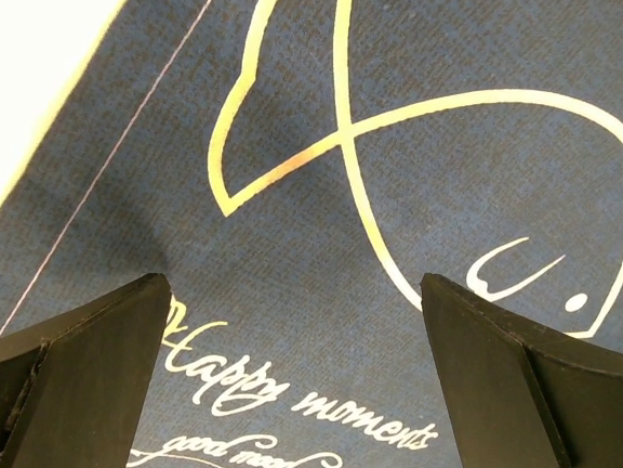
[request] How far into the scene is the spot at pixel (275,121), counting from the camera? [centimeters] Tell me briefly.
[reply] The spot at pixel (275,121) is at a depth of 13.4 centimeters.
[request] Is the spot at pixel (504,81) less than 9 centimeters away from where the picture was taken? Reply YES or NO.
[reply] NO
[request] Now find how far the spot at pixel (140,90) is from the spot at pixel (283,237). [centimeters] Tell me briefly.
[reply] Between the spot at pixel (283,237) and the spot at pixel (140,90), the distance is 6.7 centimeters.
